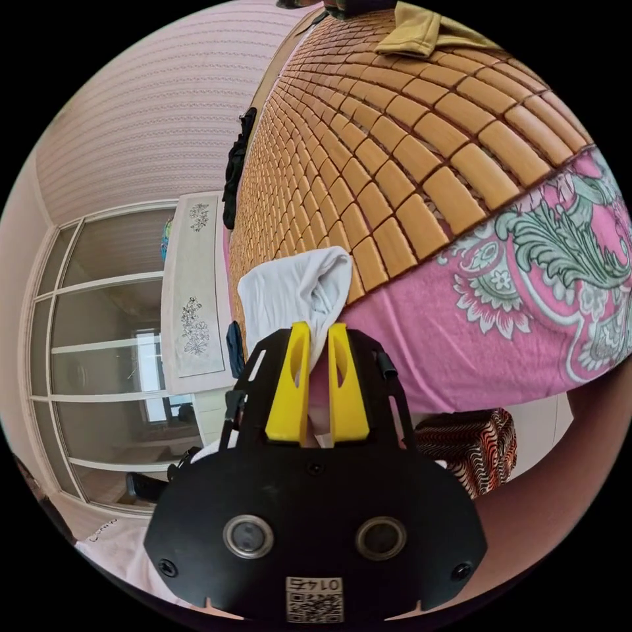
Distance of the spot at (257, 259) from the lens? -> 39.9 cm
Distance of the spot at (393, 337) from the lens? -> 11.3 cm
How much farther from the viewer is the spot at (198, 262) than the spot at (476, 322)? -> 108.0 cm
